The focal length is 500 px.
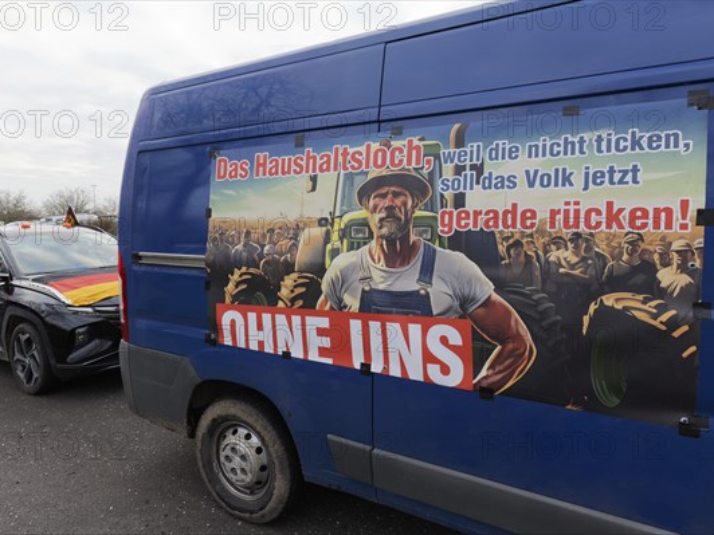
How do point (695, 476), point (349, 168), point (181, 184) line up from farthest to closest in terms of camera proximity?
point (181, 184)
point (349, 168)
point (695, 476)

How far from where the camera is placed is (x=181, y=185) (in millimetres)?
2911

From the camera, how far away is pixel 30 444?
13.0ft

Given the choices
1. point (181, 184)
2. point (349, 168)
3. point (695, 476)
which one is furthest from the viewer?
point (181, 184)

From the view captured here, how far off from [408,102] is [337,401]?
142 centimetres

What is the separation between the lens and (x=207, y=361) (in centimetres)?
283

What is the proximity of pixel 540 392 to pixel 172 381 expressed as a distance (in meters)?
2.15

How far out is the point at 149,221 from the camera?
10.0ft

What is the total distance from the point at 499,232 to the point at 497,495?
1.06m

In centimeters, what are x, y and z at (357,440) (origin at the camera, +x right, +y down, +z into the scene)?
(0, 83, 240)

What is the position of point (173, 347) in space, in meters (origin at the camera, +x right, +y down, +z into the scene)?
(-1.10, 0.49, 2.99)

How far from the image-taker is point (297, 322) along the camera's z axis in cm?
249

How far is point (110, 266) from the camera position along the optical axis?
237 inches

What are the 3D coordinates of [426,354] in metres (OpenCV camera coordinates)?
(0.30, 0.38, 2.16)

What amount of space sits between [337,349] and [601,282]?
118cm

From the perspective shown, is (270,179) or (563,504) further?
(270,179)

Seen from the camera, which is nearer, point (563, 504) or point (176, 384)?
point (563, 504)

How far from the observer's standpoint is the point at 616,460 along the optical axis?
1807mm

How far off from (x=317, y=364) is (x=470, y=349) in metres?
0.78

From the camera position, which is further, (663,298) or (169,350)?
(169,350)

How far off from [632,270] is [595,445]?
0.65 meters

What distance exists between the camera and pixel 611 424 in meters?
1.81

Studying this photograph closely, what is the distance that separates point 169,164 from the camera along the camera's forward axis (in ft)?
9.75
